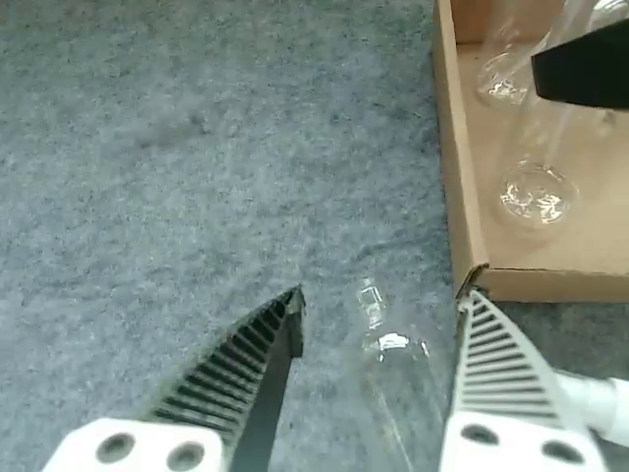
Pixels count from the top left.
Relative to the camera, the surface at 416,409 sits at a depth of 18 centimeters.
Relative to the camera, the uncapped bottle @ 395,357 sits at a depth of 18 centimeters.
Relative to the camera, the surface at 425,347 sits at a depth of 18 centimeters.
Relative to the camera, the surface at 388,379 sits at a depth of 18 centimeters.
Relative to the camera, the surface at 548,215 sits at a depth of 20 centimeters.
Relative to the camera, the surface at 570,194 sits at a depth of 20 centimeters.
